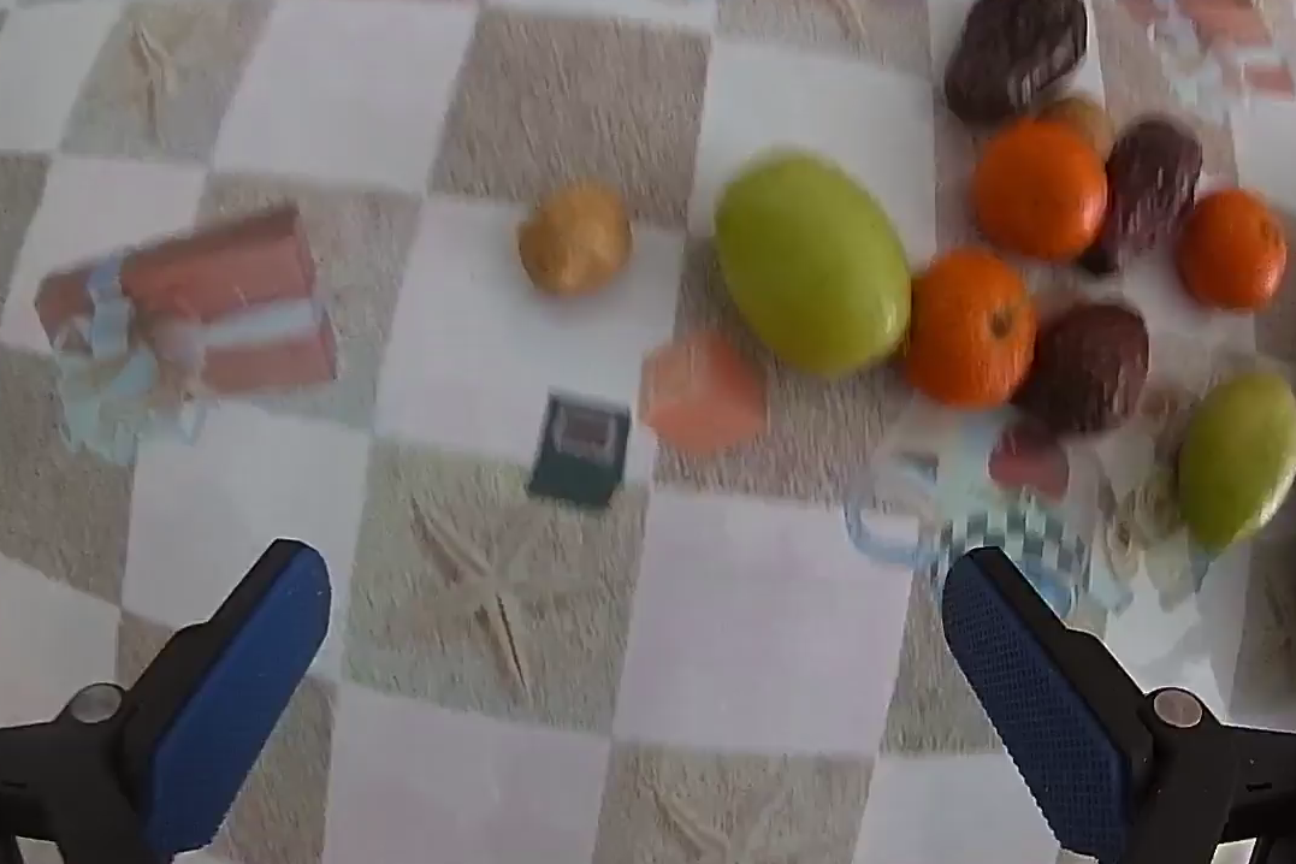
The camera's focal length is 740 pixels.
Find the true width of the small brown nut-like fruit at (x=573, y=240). 0.025 m
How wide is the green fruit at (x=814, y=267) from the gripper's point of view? 0.038 m
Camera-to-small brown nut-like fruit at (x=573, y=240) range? 0.159 m
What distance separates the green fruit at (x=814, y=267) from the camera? 0.147 m
